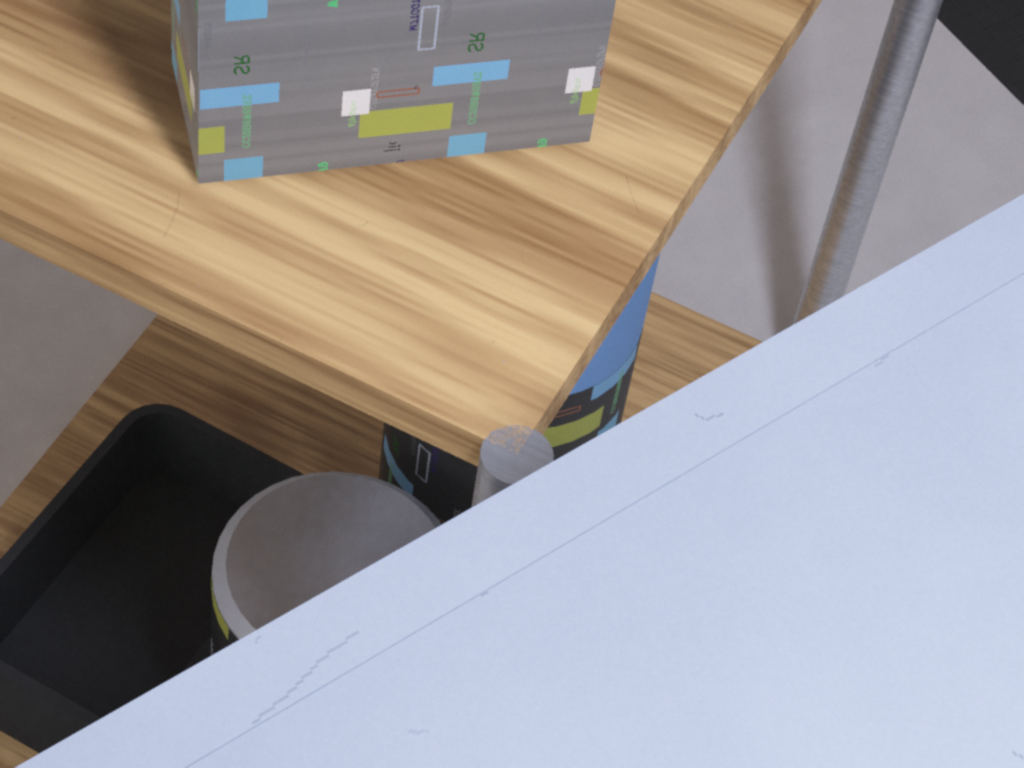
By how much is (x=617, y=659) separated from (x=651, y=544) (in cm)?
1.8

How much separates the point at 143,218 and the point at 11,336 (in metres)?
0.402

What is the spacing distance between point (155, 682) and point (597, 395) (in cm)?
19.5

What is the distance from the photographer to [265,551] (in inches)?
27.76

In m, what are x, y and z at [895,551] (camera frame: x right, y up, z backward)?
(0.050, -0.022, -0.308)

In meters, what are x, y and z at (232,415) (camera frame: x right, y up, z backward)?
(-0.103, -0.012, -0.871)

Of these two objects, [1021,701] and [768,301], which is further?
[768,301]

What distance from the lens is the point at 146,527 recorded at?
0.833m

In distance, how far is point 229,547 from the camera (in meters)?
0.705

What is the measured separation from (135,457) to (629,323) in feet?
0.725

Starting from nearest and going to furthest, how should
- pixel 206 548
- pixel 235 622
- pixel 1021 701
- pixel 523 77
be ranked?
pixel 1021 701 → pixel 523 77 → pixel 235 622 → pixel 206 548

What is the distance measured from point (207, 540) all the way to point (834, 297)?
24.6 cm

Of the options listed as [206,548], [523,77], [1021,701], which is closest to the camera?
[1021,701]

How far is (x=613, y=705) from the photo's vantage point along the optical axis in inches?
11.39

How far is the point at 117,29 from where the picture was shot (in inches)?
21.37

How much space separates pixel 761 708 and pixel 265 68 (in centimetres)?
24.2

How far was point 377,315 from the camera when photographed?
1.638ft

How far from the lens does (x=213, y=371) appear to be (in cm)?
88.2

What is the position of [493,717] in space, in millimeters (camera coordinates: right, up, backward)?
(-2, -40, -287)

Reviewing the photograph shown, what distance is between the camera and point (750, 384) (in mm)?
322

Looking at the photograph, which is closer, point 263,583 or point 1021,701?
point 1021,701

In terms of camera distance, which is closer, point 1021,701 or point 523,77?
point 1021,701

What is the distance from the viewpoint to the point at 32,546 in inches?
30.90
